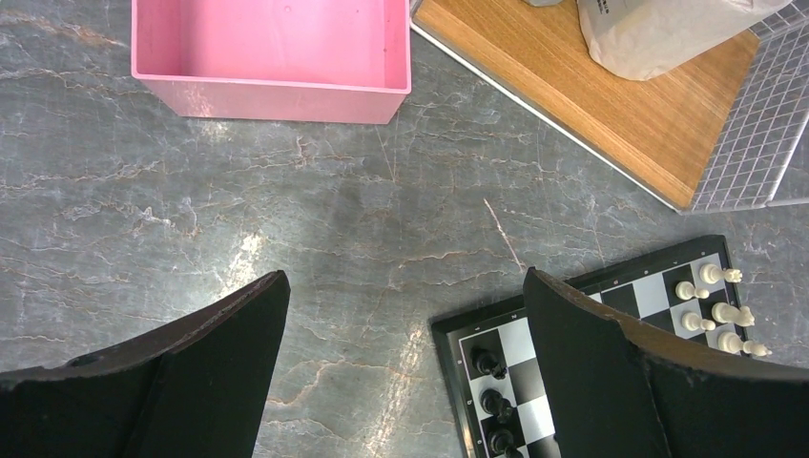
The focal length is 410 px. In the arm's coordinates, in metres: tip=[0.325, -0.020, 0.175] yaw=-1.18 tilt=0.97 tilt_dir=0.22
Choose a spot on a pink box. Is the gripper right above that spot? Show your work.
Pink box: at (251, 59)
Spot straight below the gripper: (356, 270)
Gap right in the picture: about -0.077 m
Gap up in the picture: about 0.153 m
Picture right, in the arm's axes = (cos(yaw), sin(yaw)) = (cos(-1.18), sin(-1.18)) = (0.381, -0.925)
Picture up, in the arm's axes = (-sin(yaw), cos(yaw)) = (0.925, 0.381)
Move = gap right * picture right + gap up * picture up = -0.077 * (0.381, -0.925) + 0.153 * (0.925, 0.381) = (0.112, 0.130) m
Goal = tip + move = (0.325, -0.020) + (0.112, 0.130) = (0.437, 0.110) m
Distance to move = sqrt(0.112^2 + 0.130^2) = 0.172 m
Lined up (within 0.02 m)? 0.172 >= 0.02, so no
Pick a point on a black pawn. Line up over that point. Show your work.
Black pawn: at (495, 405)
Spot straight below the gripper: (356, 270)
Gap right in the picture: about 0.099 m
Gap up in the picture: about -0.098 m
Picture right, in the arm's axes = (cos(yaw), sin(yaw)) = (cos(-1.18), sin(-1.18)) = (0.381, -0.925)
Picture up, in the arm's axes = (-sin(yaw), cos(yaw)) = (0.925, 0.381)
Move = gap right * picture right + gap up * picture up = 0.099 * (0.381, -0.925) + (-0.098) * (0.925, 0.381) = (-0.053, -0.129) m
Goal = tip + move = (0.325, -0.020) + (-0.053, -0.129) = (0.272, -0.149) m
Distance to move = sqrt((-0.053)^2 + (-0.129)^2) = 0.139 m
Lined up before moving (within 0.02 m)? 0.139 >= 0.02, so no
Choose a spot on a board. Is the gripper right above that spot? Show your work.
Board: at (632, 285)
Spot straight below the gripper: (356, 270)
Gap right in the picture: about 0.232 m
Gap up in the picture: about -0.015 m
Picture right, in the arm's axes = (cos(yaw), sin(yaw)) = (cos(-1.18), sin(-1.18)) = (0.381, -0.925)
Picture up, in the arm's axes = (-sin(yaw), cos(yaw)) = (0.925, 0.381)
Move = gap right * picture right + gap up * picture up = 0.232 * (0.381, -0.925) + (-0.015) * (0.925, 0.381) = (0.075, -0.220) m
Goal = tip + move = (0.325, -0.020) + (0.075, -0.220) = (0.400, -0.240) m
Distance to move = sqrt(0.075^2 + (-0.220)^2) = 0.232 m
Lined up (within 0.02 m)? 0.232 >= 0.02, so no
